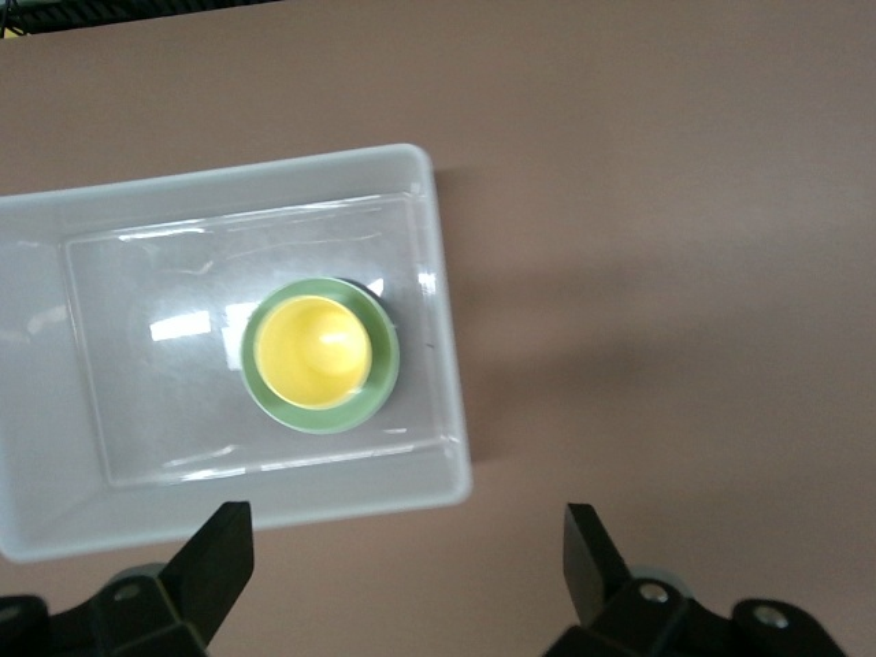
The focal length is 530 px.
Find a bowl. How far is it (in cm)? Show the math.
Pixel: (385, 388)
Opposite edges: (241, 365), (397, 348)
Apparent size = sqrt((397 - 241)^2 + (365 - 348)^2) = 157 px
True size ≈ 11.6 cm
Depth = focal length * true size / apparent size = 530 * 11.6 / 157 = 39.2 cm
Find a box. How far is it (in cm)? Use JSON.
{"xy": [205, 186], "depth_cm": 36.1}
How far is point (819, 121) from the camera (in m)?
0.445
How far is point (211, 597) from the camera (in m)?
0.125
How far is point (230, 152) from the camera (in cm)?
43.8
